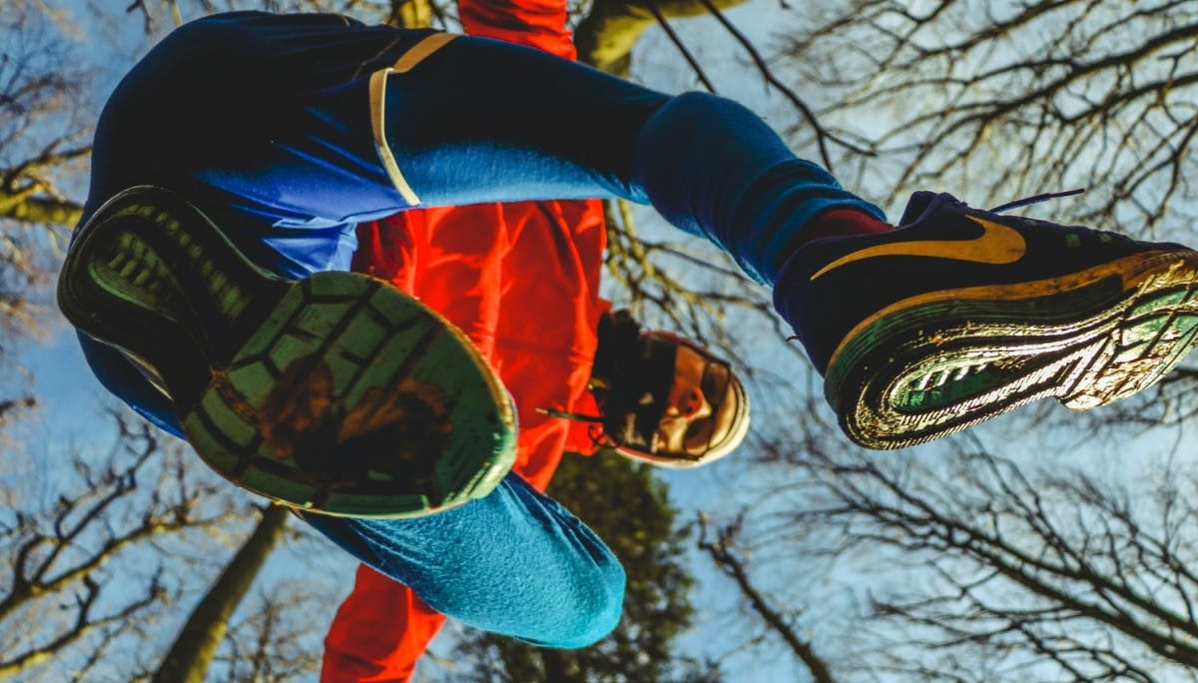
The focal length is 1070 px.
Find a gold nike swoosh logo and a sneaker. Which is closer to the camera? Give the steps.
Gold nike swoosh logo: at (954, 250), depth ≈ 57.4 cm
Sneaker: at (293, 366), depth ≈ 64.1 cm
Compare the depths: 57.4 < 64.1
Answer: gold nike swoosh logo
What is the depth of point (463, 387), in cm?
61.4
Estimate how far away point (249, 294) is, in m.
0.679
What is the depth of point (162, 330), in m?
0.693
